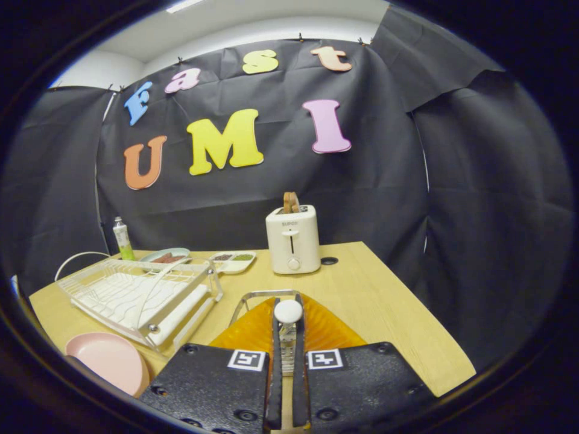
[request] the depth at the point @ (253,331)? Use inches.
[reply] 3.4in
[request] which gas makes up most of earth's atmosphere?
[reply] nitrogen
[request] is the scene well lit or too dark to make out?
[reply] well lit
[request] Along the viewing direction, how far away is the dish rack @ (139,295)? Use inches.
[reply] 12.5in
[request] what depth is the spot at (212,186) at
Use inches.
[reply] 30.0in
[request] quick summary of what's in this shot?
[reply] A gripper reaches over a wooden table with a white toaster, a dish rack, a pink plate and a bottle, in front of a black curtain with colorful letters on it.
